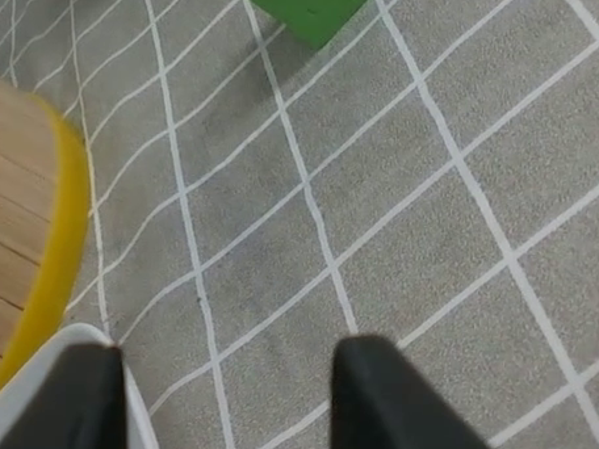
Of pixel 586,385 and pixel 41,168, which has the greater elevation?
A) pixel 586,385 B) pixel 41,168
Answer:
B
